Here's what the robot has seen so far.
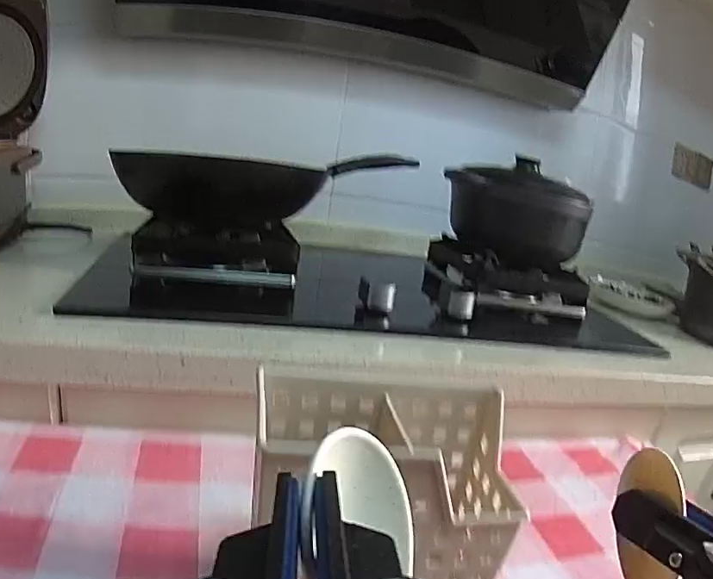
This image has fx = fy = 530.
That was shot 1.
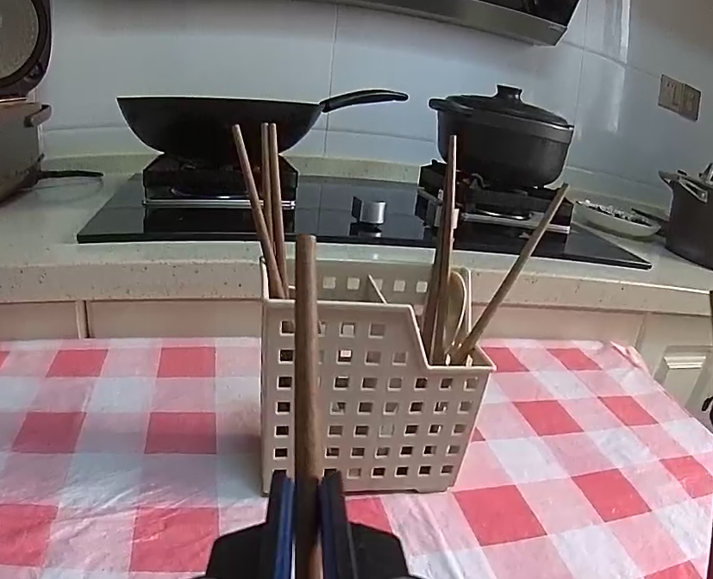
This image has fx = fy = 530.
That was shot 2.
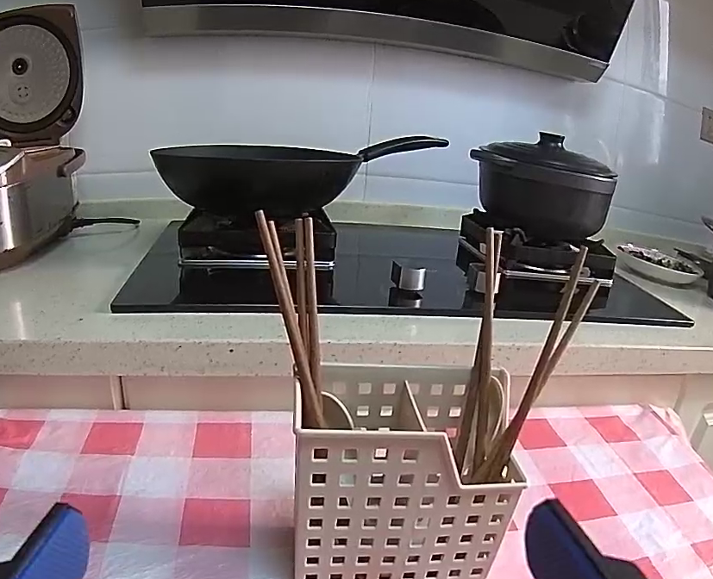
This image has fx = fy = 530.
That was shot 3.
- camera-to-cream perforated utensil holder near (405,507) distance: 30 cm
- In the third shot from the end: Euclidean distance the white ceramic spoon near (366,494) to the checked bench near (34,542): 29 cm
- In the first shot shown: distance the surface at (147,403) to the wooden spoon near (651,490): 42 cm
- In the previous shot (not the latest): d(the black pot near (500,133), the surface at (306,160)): 44 cm
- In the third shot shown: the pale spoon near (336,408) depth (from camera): 34 cm
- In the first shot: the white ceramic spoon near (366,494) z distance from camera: 15 cm
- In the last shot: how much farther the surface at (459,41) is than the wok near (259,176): 28 cm
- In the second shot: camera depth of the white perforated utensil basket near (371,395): 32 cm
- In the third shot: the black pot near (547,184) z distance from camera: 74 cm
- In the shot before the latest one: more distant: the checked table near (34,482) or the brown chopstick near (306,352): the checked table
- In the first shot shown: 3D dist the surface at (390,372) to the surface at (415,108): 71 cm
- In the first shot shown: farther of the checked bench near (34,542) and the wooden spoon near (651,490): the checked bench
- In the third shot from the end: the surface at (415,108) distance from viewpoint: 103 cm
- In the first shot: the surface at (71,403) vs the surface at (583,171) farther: the surface at (583,171)
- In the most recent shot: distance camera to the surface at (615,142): 115 cm
